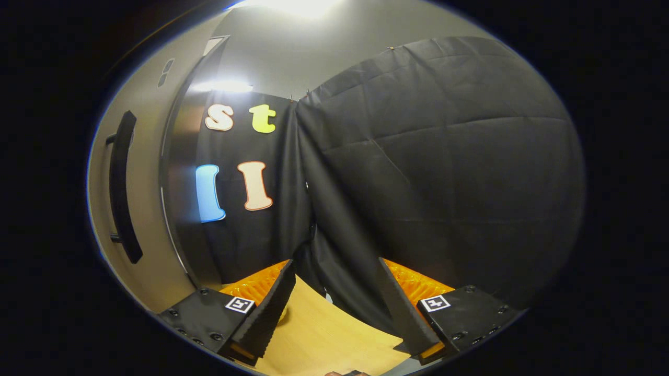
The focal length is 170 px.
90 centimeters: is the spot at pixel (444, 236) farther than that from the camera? No.
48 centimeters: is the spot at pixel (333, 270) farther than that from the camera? Yes.
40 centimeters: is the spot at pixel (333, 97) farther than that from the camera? Yes.
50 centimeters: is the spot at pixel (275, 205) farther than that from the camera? Yes.
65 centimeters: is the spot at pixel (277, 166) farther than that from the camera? Yes.
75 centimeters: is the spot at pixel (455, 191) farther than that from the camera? No.
